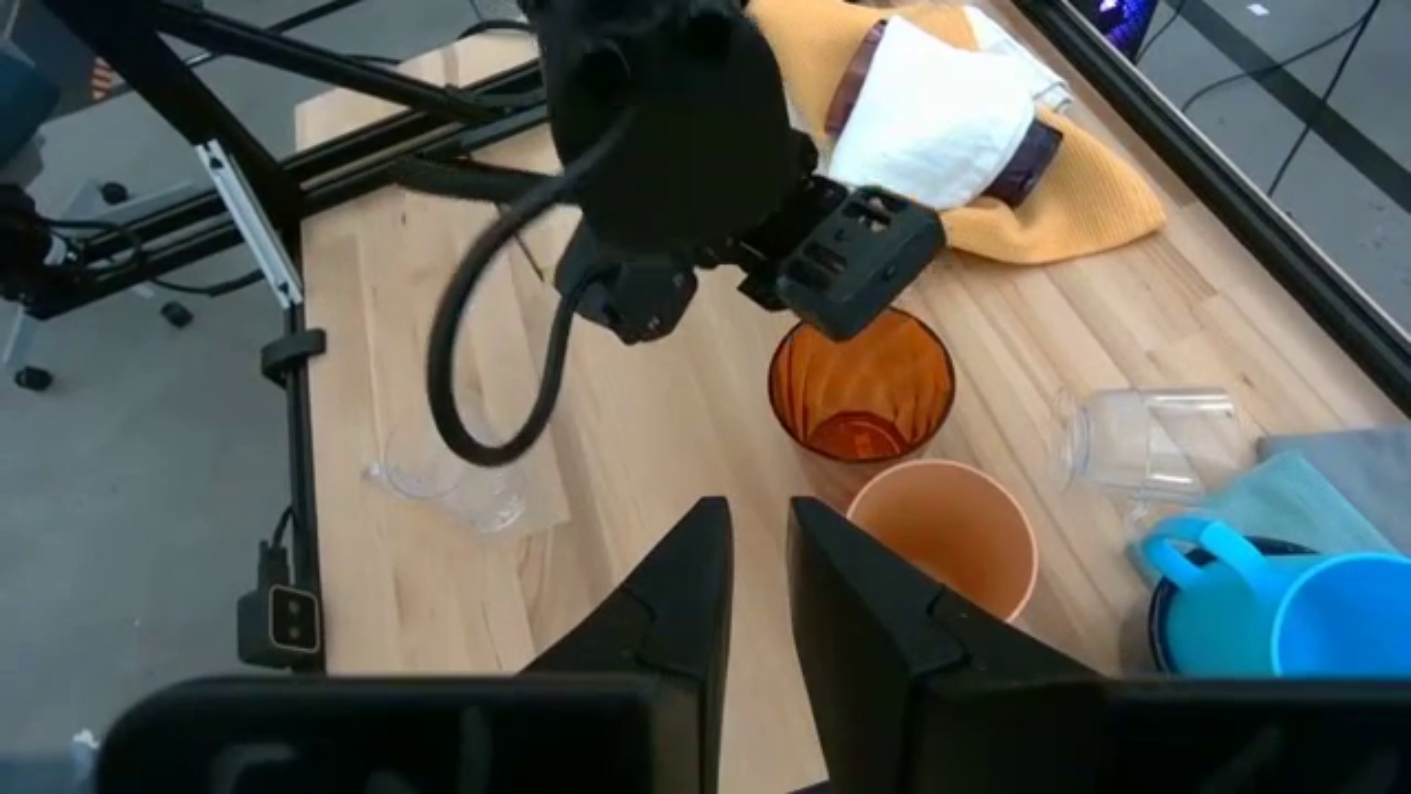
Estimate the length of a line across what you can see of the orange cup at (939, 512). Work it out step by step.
True size ≈ 7.3 cm
Edges: (882, 475), (1035, 576)
Apparent size = √((1035 − 882)² + (576 − 475)²) = 183 px
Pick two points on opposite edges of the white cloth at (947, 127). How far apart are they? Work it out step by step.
True size ≈ 11.6 cm
Edges: (858, 94), (1013, 152)
Apparent size = √((1013 − 858)² + (152 − 94)²) = 165 px
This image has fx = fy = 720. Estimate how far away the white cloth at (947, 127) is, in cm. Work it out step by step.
Depth = focal length × true size / apparent size = 720 × 11.6 / 165 = 50.6 cm
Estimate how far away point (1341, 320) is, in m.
0.471
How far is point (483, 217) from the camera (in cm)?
67.3
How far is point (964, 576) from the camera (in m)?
0.354
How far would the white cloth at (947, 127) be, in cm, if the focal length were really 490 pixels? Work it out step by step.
Depth = focal length × true size / apparent size = 490 × 11.6 / 165 = 34.4 cm
